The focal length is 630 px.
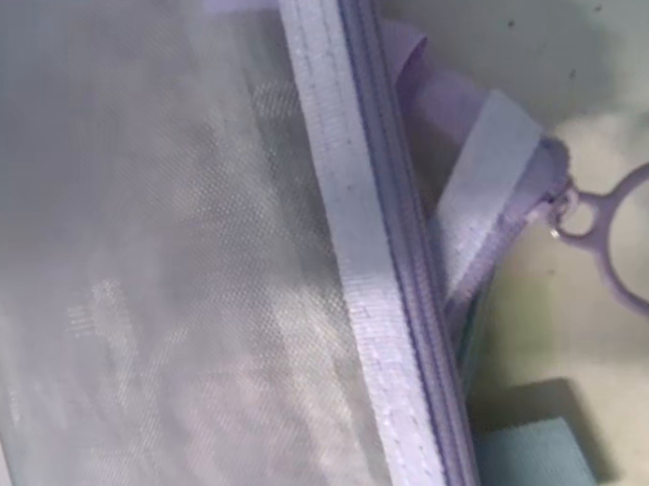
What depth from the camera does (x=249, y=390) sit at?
122 millimetres

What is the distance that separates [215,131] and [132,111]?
0.071 ft

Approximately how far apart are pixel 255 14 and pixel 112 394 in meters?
0.087

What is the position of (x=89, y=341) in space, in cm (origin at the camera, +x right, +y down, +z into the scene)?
(-5.6, 2.2, 14.4)

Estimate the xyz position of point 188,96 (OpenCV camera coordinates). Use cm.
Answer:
(-2.6, -2.6, 11.7)

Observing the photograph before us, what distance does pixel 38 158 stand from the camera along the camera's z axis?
0.141m

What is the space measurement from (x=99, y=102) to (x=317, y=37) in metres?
0.059

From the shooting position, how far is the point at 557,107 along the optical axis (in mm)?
119

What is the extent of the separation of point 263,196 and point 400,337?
3.4 cm

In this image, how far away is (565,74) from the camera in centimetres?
11.7

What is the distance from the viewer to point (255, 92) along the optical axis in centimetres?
10.9

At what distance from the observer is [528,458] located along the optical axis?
137mm

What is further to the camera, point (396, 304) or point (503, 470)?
point (503, 470)

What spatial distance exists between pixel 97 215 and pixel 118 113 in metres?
0.022

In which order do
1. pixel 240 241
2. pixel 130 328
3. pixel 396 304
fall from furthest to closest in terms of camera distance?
1. pixel 130 328
2. pixel 240 241
3. pixel 396 304

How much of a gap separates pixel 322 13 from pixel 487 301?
69 mm

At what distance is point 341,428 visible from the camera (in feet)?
0.366

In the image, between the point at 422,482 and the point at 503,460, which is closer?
the point at 422,482

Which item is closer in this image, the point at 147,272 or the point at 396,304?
the point at 396,304

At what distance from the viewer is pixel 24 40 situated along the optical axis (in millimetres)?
136

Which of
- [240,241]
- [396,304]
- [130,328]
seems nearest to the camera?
[396,304]

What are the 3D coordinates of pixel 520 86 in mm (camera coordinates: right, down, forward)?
(35, -27, 122)

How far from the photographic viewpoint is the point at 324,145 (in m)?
0.094
